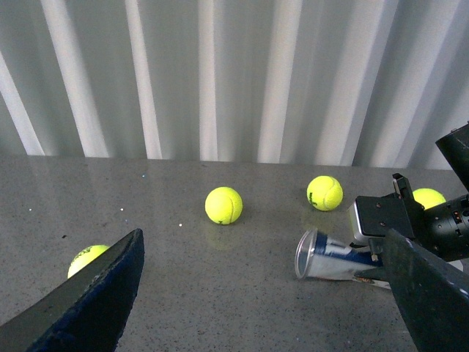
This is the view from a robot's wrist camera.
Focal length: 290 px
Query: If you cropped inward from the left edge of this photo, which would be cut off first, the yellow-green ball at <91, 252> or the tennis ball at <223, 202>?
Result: the yellow-green ball
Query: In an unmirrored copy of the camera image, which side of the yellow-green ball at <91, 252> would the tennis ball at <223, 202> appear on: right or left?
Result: right
